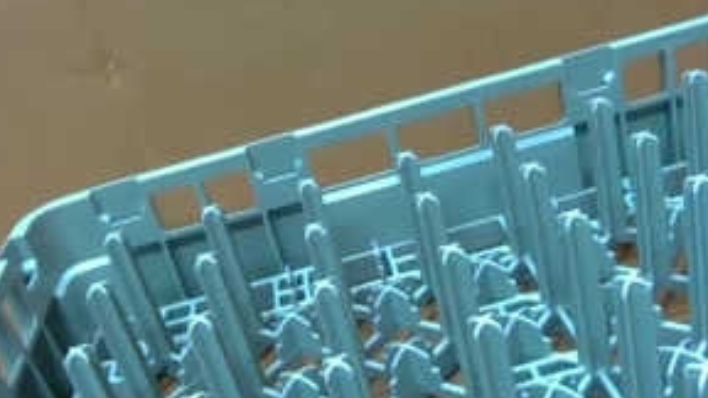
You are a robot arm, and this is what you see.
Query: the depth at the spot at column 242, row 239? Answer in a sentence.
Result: The spot at column 242, row 239 appears at a camera distance of 47.1 cm.
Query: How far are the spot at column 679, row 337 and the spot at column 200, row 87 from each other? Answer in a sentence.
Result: The spot at column 200, row 87 lies at a distance from the spot at column 679, row 337 of about 37.6 cm.
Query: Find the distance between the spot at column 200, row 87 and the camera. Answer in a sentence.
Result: The spot at column 200, row 87 sits 59.0 cm from the camera.
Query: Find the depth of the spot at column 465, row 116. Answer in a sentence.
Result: The spot at column 465, row 116 sits 52.3 cm from the camera.
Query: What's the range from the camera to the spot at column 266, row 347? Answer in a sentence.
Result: From the viewpoint of this photo, the spot at column 266, row 347 is 44.3 cm away.
